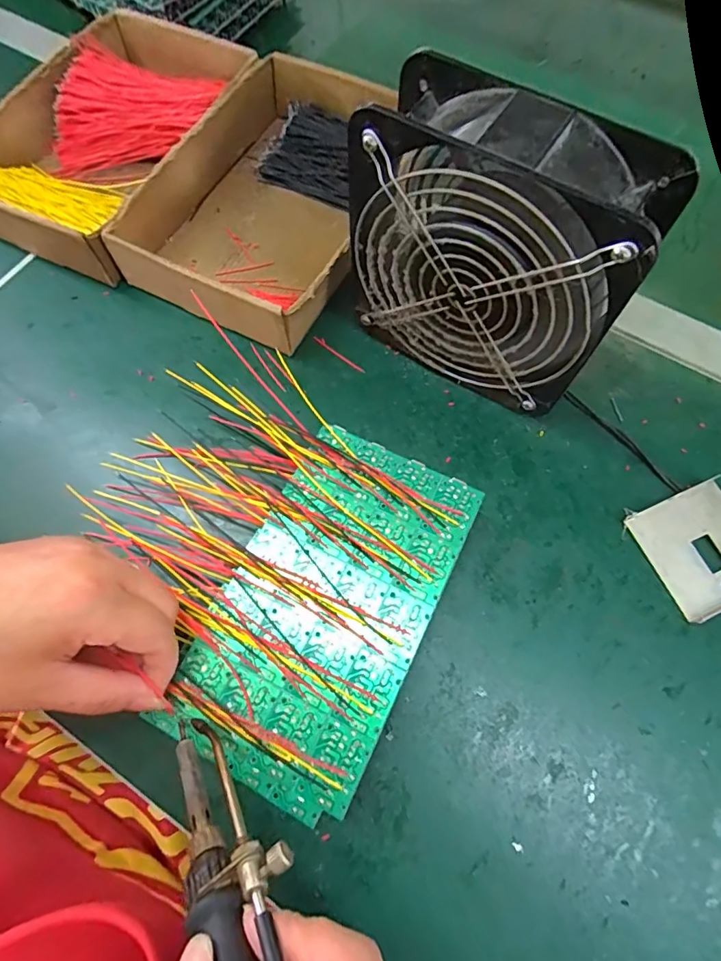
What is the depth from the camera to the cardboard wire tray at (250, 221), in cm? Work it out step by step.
Edges: (309, 62), (199, 317)
Physical size across the line of sight ≈ 21.2 cm
Apparent size = √((309 − 199)² + (317 − 62)²) = 278 px
Focal length ≈ 500 px
Distance = focal length × physical size / apparent size = 500 × 21.2 / 278 = 38.1 cm
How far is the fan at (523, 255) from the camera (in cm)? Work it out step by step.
Edges: (348, 121), (653, 267)
Physical size across the line of sight ≈ 19.4 cm
Apparent size = √((653 − 348)² + (267 − 121)²) = 338 px
Distance = focal length × physical size / apparent size = 500 × 19.4 / 338 = 28.7 cm
